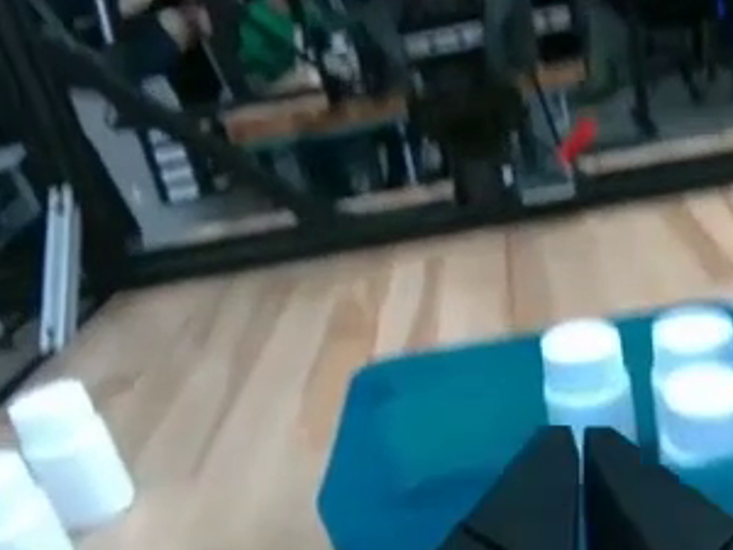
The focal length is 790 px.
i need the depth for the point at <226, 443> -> Depth: 0.498m.
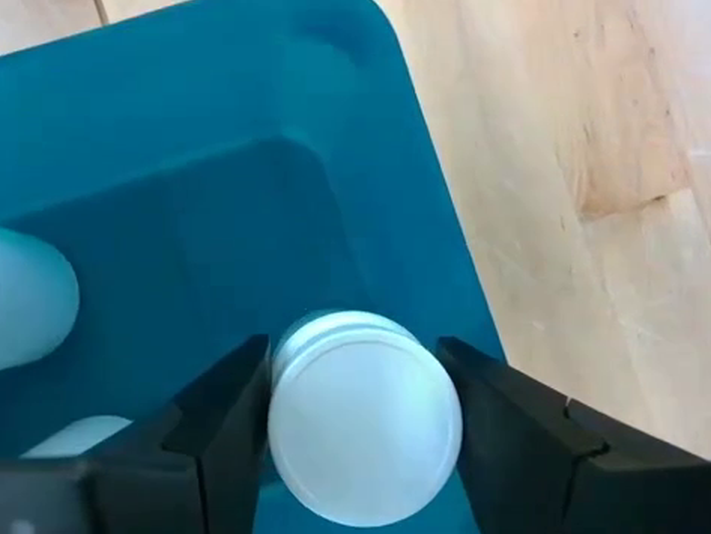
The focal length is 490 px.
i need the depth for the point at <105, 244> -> Depth: 0.153m.
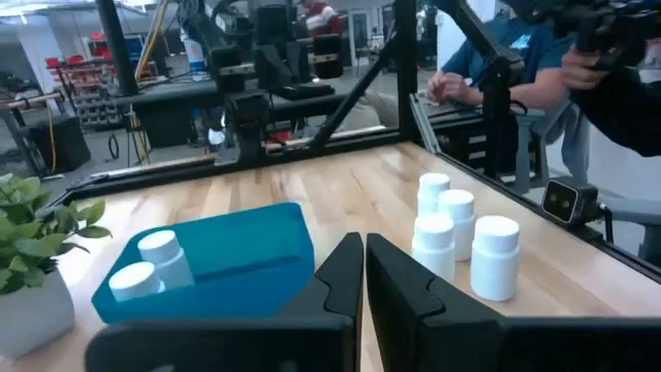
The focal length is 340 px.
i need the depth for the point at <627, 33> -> Depth: 0.374m.
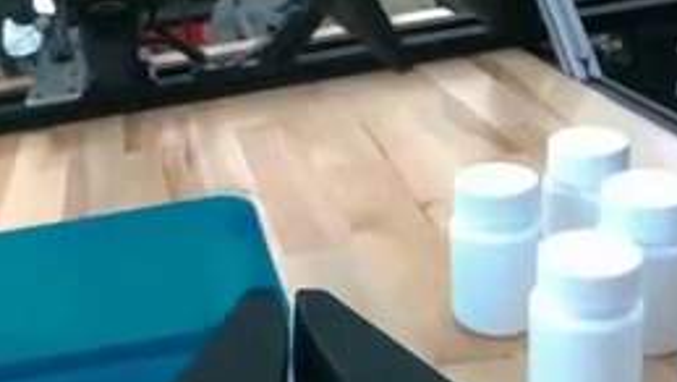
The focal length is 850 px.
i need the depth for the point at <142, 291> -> Depth: 0.418m.
